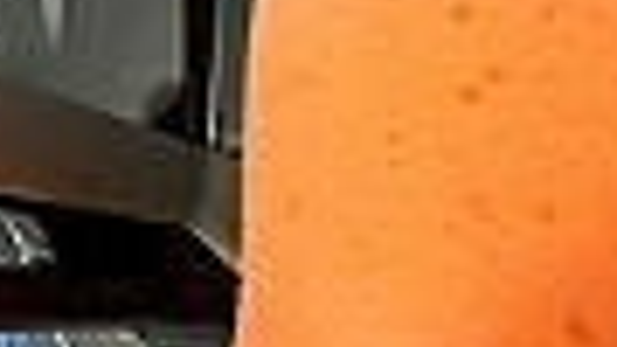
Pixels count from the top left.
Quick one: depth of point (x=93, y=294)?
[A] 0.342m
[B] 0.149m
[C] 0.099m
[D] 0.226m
D

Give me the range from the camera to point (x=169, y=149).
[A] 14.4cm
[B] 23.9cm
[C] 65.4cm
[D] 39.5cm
B

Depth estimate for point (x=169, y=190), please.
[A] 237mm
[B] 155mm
A

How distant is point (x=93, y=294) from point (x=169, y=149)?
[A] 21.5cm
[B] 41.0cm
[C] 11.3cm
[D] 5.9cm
D

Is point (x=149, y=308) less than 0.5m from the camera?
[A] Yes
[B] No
A

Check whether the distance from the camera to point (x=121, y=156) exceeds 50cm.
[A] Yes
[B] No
B

